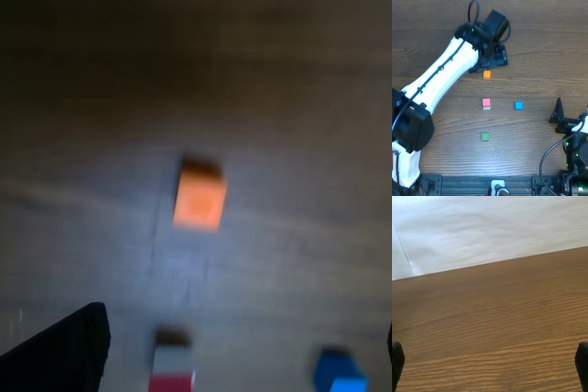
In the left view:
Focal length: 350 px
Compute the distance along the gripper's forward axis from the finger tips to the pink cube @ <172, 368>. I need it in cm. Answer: Approximately 7.3cm.
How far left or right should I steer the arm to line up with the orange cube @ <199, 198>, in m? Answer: Looks like 0.031m left.
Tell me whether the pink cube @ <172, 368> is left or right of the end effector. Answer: Left, as far as I can tell.
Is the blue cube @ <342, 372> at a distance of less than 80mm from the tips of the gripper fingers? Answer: No.
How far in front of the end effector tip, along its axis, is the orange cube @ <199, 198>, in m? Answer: About 0.099m, forward only.
